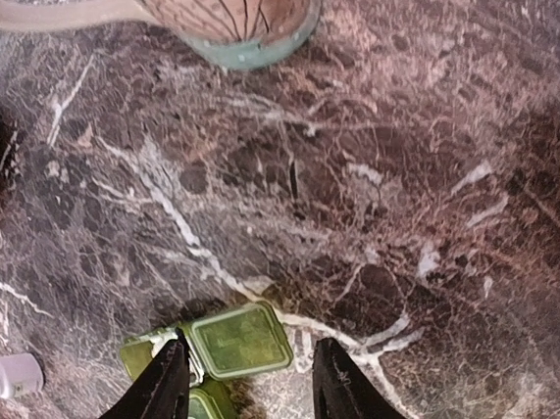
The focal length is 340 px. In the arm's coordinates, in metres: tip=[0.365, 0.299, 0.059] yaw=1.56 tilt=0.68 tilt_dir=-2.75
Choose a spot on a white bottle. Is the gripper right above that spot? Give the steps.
White bottle: at (14, 375)
Going straight down, the gripper lands at: (271, 334)
Offset right in the image ≈ -0.172 m
Offset up in the image ≈ -0.061 m
Image right, in the arm's axes = (cos(yaw), sin(yaw)) = (cos(1.56), sin(1.56)) = (0.011, 1.000)
Image up, in the arm's axes = (-sin(yaw), cos(yaw)) = (-1.000, 0.011)
Move = offset right × image right + offset up × image up = -0.172 × (0.011, 1.000) + (-0.061) × (-1.000, 0.011) = (0.059, -0.173) m
Target = tip + move = (0.365, 0.299) + (0.059, -0.173) = (0.424, 0.126) m
Length of the move = √(0.059² + (-0.173)²) = 0.183 m
Lined up (within 0.02 m)? 0.183 ≥ 0.02, so no
